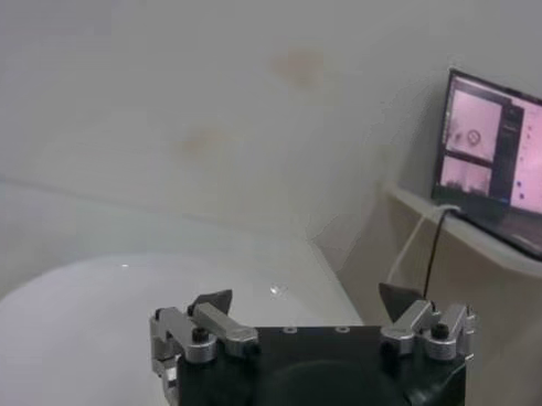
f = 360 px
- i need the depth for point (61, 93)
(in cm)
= 63.5
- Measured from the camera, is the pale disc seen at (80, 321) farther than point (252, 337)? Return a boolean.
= true
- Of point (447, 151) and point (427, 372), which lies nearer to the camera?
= point (427, 372)
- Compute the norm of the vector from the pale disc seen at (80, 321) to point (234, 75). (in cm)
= 47.8
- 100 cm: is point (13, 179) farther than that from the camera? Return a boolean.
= false
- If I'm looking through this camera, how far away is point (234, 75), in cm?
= 66.4
